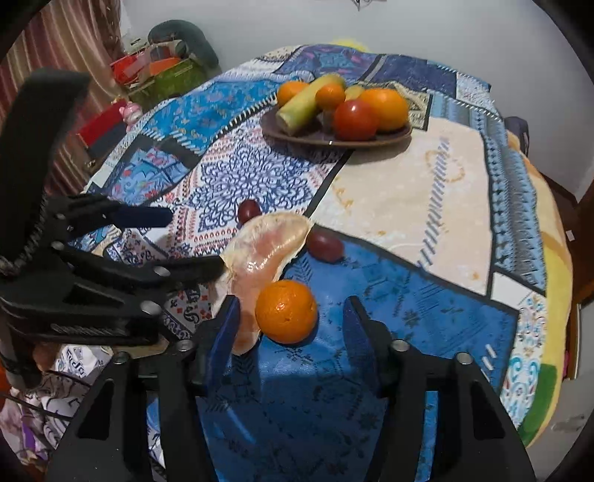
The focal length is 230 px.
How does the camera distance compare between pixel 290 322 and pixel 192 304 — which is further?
pixel 192 304

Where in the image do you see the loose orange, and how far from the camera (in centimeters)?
(286, 312), 11.7 centimeters

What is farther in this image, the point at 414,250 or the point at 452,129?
the point at 452,129

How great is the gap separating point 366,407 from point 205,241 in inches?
6.79

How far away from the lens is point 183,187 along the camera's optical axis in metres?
0.239

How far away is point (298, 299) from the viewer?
0.122 m

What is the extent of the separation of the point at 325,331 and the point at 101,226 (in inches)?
6.75

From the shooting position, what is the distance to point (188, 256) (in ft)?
0.587

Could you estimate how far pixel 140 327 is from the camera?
0.076 m

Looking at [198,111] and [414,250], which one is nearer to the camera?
[414,250]

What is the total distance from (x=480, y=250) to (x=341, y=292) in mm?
134

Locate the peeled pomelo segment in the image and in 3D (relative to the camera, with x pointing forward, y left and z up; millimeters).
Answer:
(266, 256), at (154, 16, -7)

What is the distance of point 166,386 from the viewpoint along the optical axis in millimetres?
54

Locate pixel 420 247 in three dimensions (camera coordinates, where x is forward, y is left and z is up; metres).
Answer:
(0.161, -0.103, -0.001)

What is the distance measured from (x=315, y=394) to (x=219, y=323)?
72 mm

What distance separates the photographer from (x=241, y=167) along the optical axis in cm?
24.2

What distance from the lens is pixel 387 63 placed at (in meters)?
0.406

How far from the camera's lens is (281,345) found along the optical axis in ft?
0.427

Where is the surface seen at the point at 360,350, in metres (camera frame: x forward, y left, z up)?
(0.085, -0.029, -0.044)
